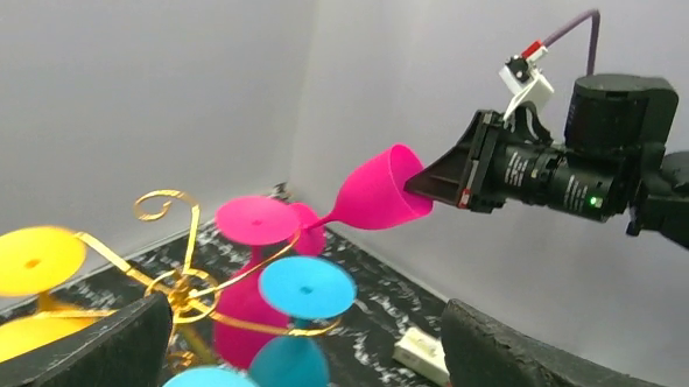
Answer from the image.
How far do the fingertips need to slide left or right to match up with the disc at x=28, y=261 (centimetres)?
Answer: Around 20.5 cm left.
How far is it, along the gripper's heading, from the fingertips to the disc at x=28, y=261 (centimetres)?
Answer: Around 12.5 cm forward.
